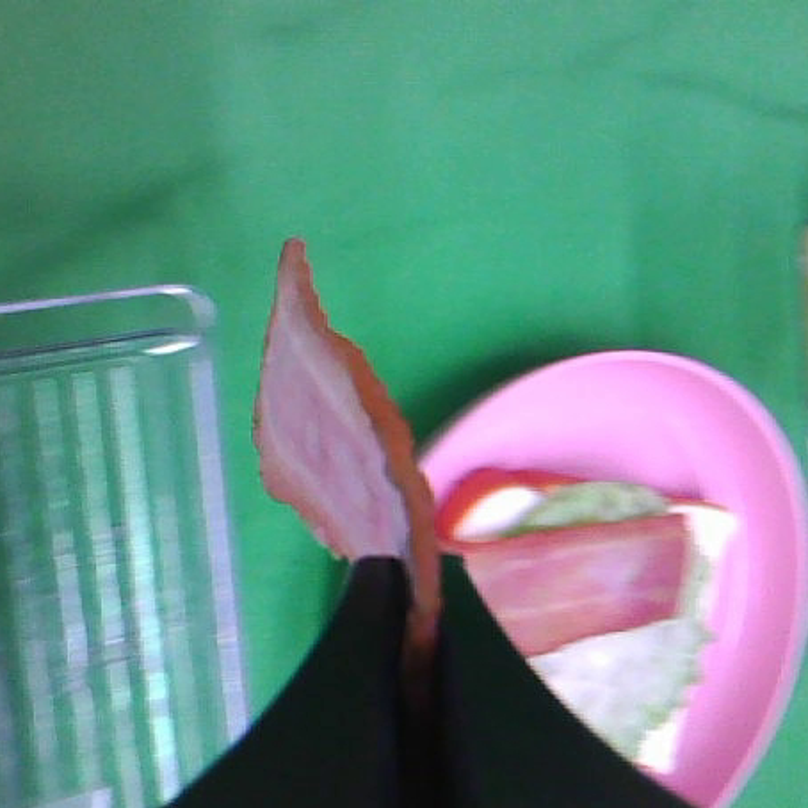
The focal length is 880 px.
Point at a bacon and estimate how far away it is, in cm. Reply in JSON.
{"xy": [557, 586], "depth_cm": 31.0}
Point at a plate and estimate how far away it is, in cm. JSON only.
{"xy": [657, 419], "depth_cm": 35.1}
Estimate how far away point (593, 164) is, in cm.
34.7
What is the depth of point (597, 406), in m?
0.338
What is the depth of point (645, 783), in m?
0.068
